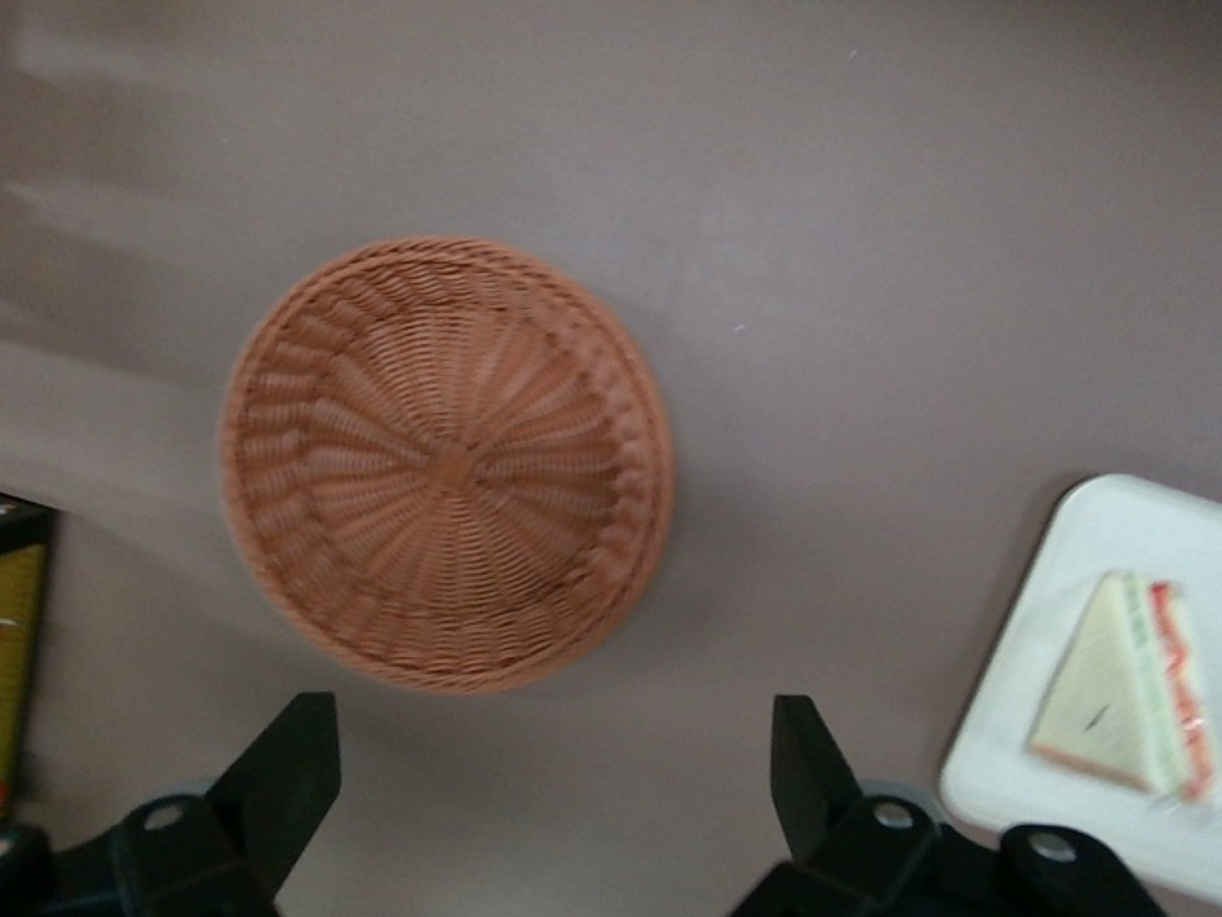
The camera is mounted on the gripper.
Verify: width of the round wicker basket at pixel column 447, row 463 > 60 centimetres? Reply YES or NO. NO
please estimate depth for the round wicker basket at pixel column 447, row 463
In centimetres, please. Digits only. 50.9
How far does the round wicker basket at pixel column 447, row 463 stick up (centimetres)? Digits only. 5.7
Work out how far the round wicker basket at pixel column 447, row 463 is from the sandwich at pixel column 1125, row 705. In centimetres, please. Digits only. 50.1
